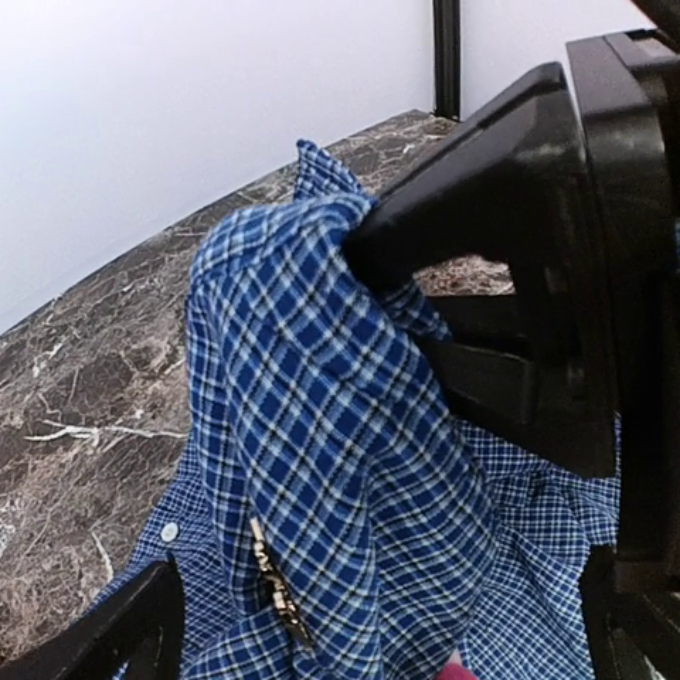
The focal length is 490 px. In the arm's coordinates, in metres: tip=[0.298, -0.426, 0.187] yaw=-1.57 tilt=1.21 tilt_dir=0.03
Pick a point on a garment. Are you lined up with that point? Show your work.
Garment: pixel (327, 425)
Going straight down, the gripper lands at: (374, 594)
Error right in the image ~ -0.005 m
Error up in the image ~ 0.019 m
Image right, in the arm's axes = (cos(yaw), sin(yaw)) = (cos(-1.57), sin(-1.57)) = (0.001, -1.000)
Image up, in the arm's axes = (-sin(yaw), cos(yaw)) = (1.000, 0.001)
Move = error right * image right + error up * image up = -0.005 * (0.001, -1.000) + 0.019 * (1.000, 0.001) = (0.019, 0.005) m
Goal = tip + move = (0.298, -0.426) + (0.019, 0.005) = (0.317, -0.421) m
Distance to move = sqrt(0.019**2 + 0.005**2) = 0.01965 m
Lined up (within 0.02 m)? 0.01965 < 0.02, so yes
